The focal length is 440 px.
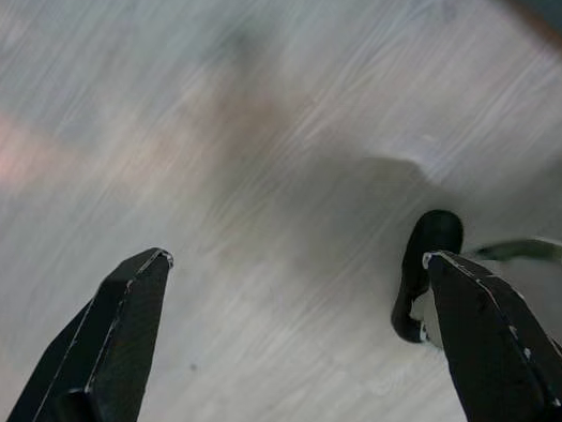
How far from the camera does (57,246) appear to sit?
2.132 ft

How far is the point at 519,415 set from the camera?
7.1 cm

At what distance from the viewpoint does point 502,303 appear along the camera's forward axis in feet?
0.263

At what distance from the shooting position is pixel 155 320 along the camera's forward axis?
0.098 meters

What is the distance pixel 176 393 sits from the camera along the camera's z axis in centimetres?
65.6

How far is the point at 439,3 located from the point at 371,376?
49.5 cm

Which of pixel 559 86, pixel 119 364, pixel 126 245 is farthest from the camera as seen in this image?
pixel 126 245

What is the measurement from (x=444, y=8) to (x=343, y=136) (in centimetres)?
19.8

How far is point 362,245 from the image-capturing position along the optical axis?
58.9cm

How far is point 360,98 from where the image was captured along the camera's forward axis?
1.861 feet

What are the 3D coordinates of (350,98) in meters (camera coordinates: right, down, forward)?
(0.090, -0.146, 0.569)

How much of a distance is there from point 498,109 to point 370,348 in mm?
353

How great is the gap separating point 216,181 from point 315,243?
0.160 m

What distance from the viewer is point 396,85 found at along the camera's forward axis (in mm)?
560

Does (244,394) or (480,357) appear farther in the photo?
(244,394)

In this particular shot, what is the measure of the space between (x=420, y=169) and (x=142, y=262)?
20.63 inches

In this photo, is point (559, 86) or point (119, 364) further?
point (559, 86)

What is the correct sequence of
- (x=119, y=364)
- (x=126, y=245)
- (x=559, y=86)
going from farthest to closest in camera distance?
(x=126, y=245) > (x=559, y=86) > (x=119, y=364)

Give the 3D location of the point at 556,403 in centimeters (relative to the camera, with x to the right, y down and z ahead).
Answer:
(4.0, 2.8, 6.5)

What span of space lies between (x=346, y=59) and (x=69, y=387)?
0.556 meters

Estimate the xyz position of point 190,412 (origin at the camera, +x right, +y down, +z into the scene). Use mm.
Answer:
(-137, 304, 657)

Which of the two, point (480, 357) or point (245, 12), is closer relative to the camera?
point (480, 357)

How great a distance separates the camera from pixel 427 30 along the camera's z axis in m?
0.546
